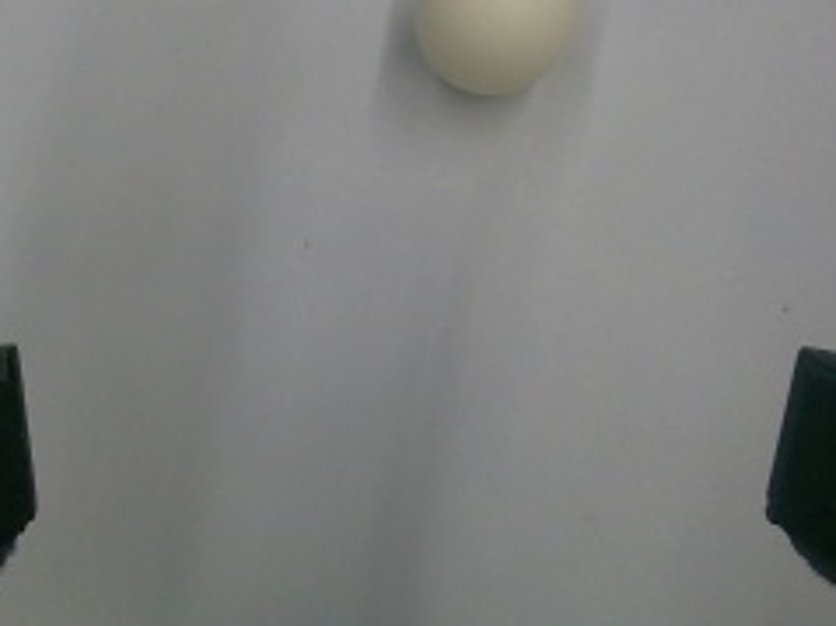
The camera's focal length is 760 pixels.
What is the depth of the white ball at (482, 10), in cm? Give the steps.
Physical size ≈ 3.8 cm
Opposite edges: (421, 10), (578, 10)
Size in the image = 578 - 421 = 157 px
Distance = focal length × physical size / size in the image = 760 × 3.8 / 157 = 18.4 cm
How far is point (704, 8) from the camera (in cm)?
20.7
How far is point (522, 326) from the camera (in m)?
0.208
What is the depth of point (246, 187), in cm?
22.6
